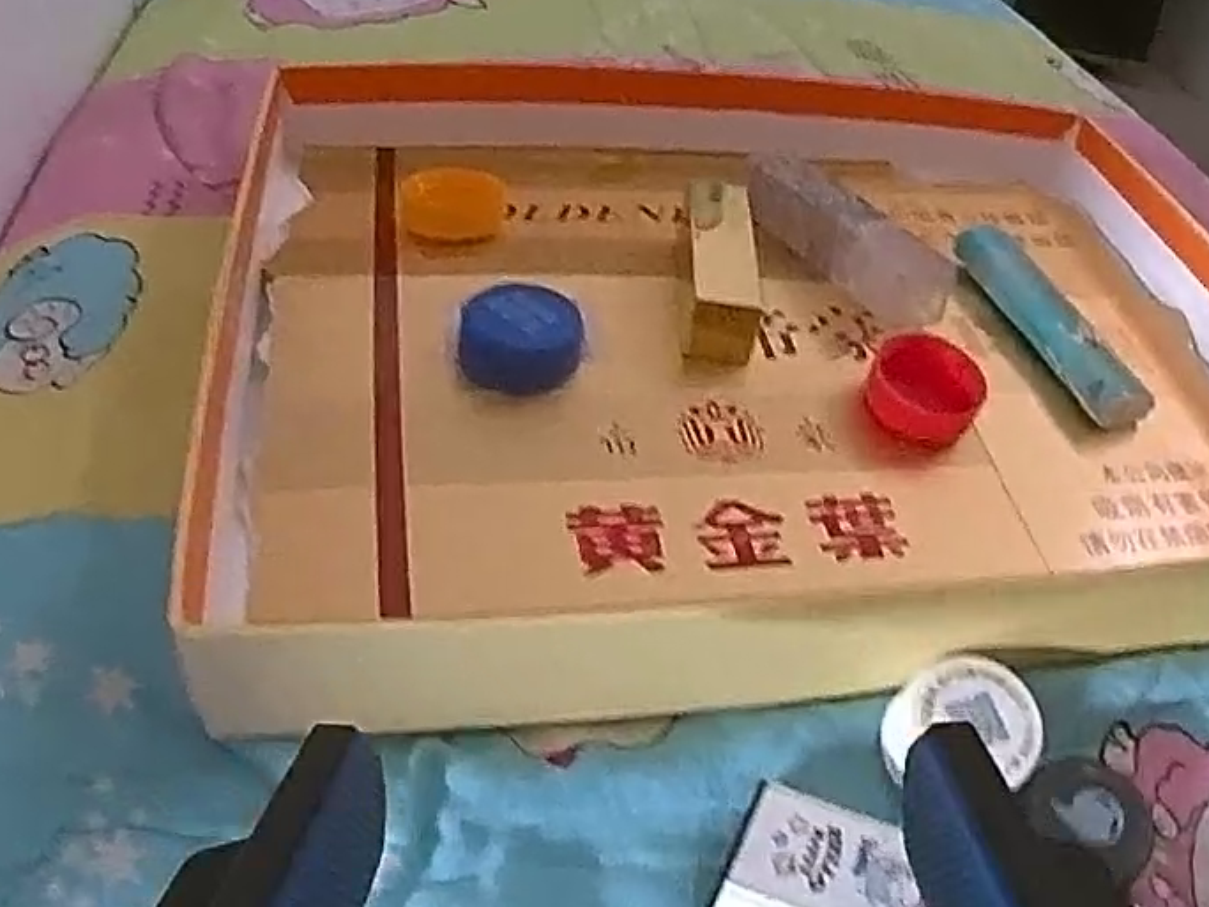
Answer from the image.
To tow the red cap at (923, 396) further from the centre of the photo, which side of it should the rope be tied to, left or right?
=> right
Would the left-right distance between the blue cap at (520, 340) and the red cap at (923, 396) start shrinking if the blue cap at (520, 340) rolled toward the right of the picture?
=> yes
